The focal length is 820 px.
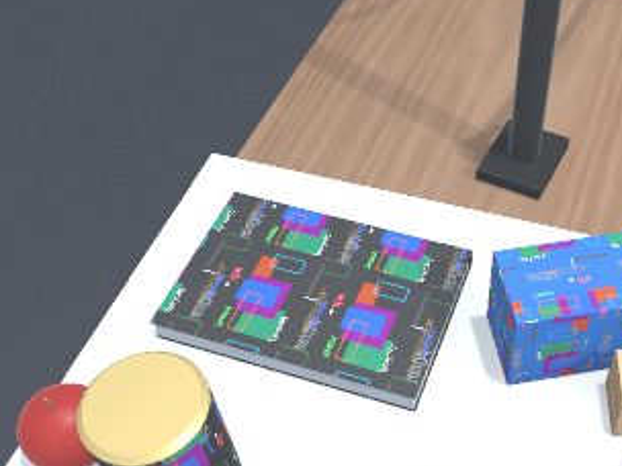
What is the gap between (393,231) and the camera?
0.66 m

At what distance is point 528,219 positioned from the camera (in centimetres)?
67.6

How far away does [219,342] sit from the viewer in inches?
23.78

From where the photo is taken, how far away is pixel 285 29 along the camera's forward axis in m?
2.10

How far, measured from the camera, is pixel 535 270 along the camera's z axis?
0.54m

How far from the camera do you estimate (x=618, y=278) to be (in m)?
0.53

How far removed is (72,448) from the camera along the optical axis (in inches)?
21.07

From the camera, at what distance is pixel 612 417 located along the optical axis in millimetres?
534
